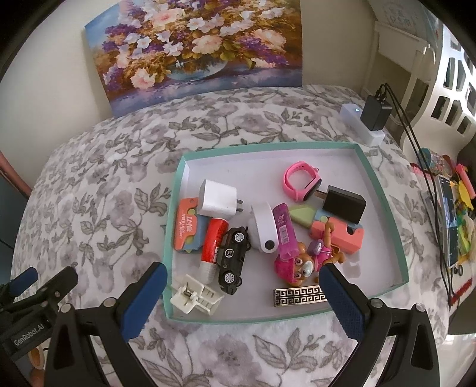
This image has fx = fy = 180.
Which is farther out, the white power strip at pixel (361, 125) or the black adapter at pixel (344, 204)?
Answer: The white power strip sits farther back.
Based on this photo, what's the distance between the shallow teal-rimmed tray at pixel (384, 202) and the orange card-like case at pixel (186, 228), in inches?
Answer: Roughly 10.7 inches.
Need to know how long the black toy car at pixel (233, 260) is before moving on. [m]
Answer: around 0.071 metres
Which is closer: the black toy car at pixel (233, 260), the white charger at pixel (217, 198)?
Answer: The nearer one is the black toy car.
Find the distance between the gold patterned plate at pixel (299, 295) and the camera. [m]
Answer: About 0.173 metres from the camera.
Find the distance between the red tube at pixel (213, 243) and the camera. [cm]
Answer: That's 19.9 centimetres.
